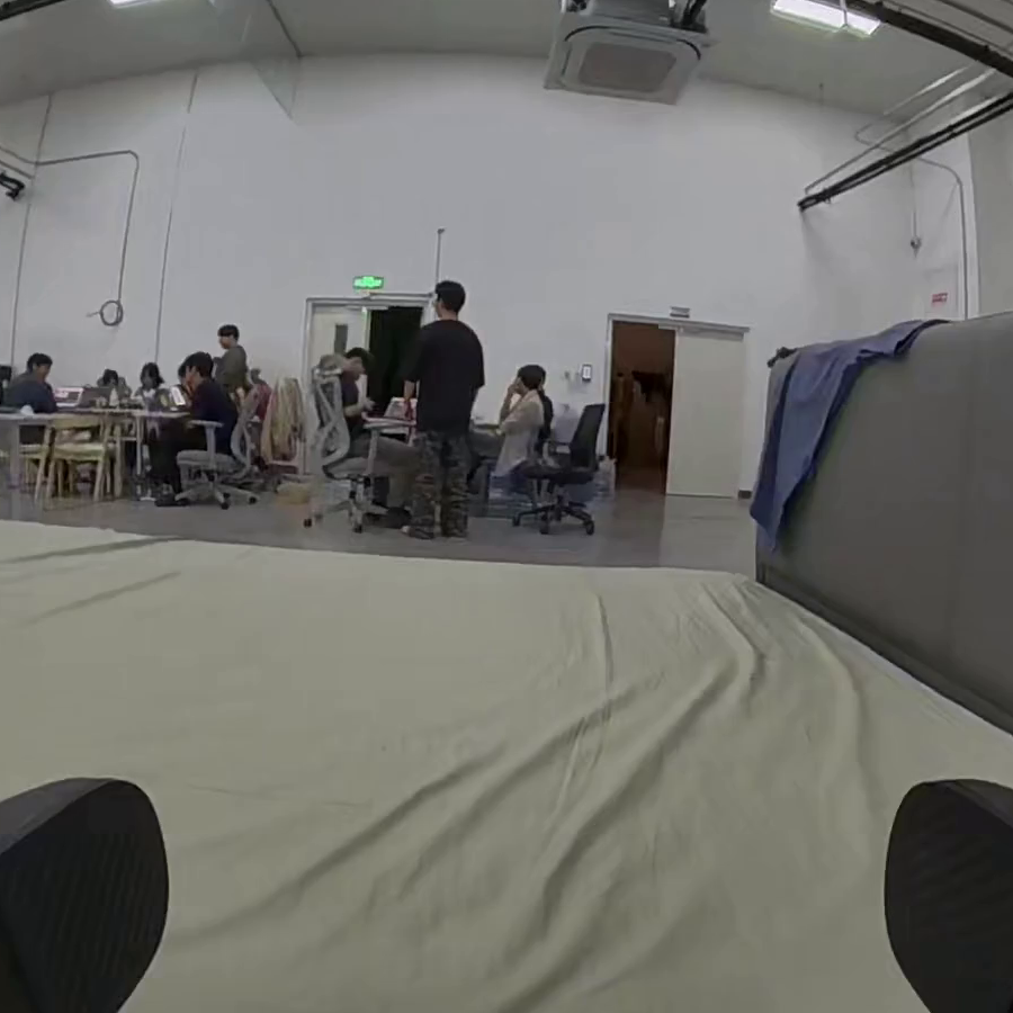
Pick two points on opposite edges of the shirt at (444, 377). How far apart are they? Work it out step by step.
Physical size ≈ 72.3 cm
Opposite edges: (444, 319), (444, 431)
Apparent size = 431 - 319 = 112 px
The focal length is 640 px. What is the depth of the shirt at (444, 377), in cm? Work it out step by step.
Depth = focal length * physical size / apparent size = 640 * 72.3 / 112 = 413.1 cm
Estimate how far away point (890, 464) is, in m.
0.885
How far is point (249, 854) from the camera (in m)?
0.397
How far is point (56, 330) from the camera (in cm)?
688.6
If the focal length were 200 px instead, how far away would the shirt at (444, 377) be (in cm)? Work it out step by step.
Depth = focal length * physical size / apparent size = 200 * 72.3 / 112 = 129.1 cm
